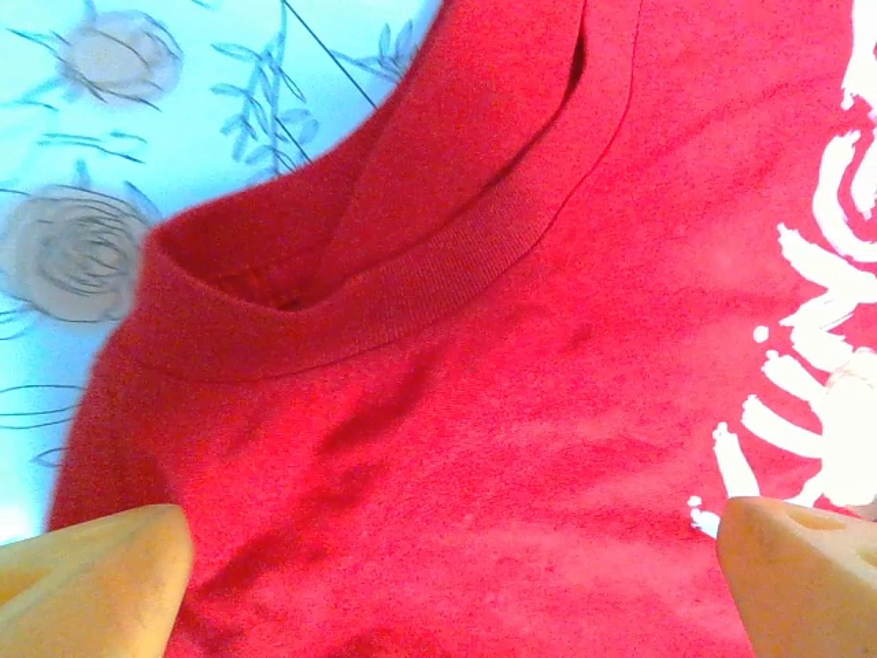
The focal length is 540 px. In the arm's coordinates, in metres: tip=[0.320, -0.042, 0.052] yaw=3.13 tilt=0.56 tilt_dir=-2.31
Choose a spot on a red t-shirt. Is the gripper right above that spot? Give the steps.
Red t-shirt: at (428, 373)
Spot straight below the gripper: (395, 471)
Gap right in the image: about 0.009 m
Gap up in the image: about 0.023 m
Image right, in the arm's axes = (cos(yaw), sin(yaw)) = (cos(3.13), sin(3.13)) = (-1.000, 0.012)
Image up, in the arm's axes = (-sin(yaw), cos(yaw)) = (-0.012, -1.000)
Move = gap right * image right + gap up * image up = 0.009 * (-1.000, 0.012) + 0.023 * (-0.012, -1.000) = (-0.009, -0.023) m
Target = tip + move = (0.320, -0.042) + (-0.009, -0.023) = (0.311, -0.065) m
Length of the move = sqrt((-0.009)^2 + (-0.023)^2) = 0.025 m
Lined up (within 0.02 m)? 0.025 >= 0.02, so no
